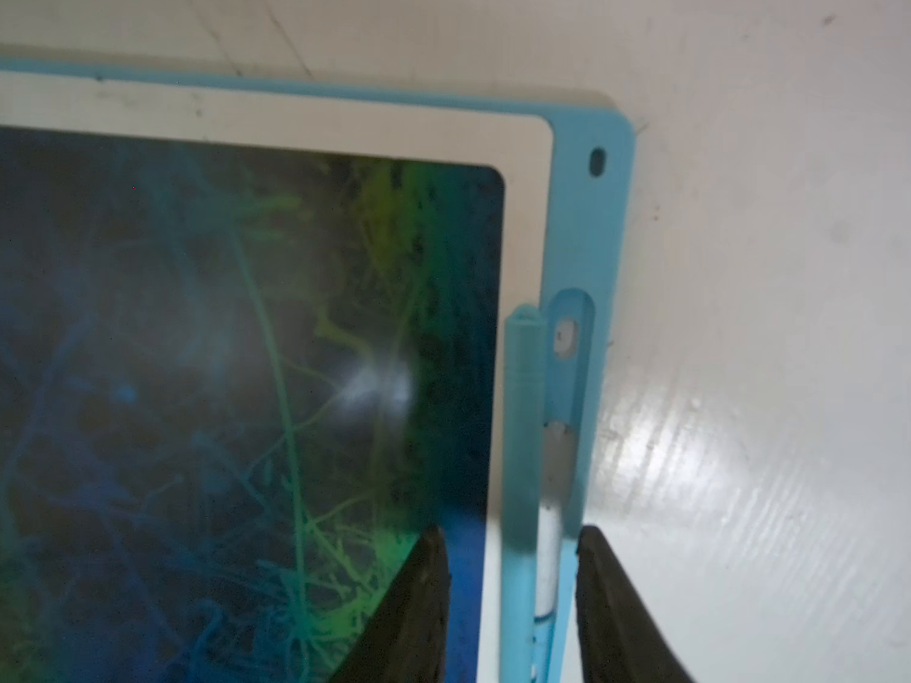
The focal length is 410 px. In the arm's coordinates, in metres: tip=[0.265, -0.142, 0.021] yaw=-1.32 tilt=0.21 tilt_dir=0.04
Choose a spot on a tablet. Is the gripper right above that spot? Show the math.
Tablet: pixel (235, 273)
Spot straight below the gripper: (511, 525)
Offset right in the image ~ -0.057 m
Offset up in the image ~ 0.060 m
Image right, in the arm's axes = (cos(yaw), sin(yaw)) = (cos(-1.32), sin(-1.32)) = (0.248, -0.969)
Image up, in the arm's axes = (-sin(yaw), cos(yaw)) = (0.969, 0.248)
Move = offset right * image right + offset up * image up = -0.057 * (0.248, -0.969) + 0.060 * (0.969, 0.248) = (0.044, 0.070) m
New position = tip + move = (0.265, -0.142) + (0.044, 0.070) = (0.309, -0.072) m
Distance to move = sqrt(0.044**2 + 0.070**2) = 0.083 m
Lined up (within 0.02 m)? 0.083 >= 0.02, so no
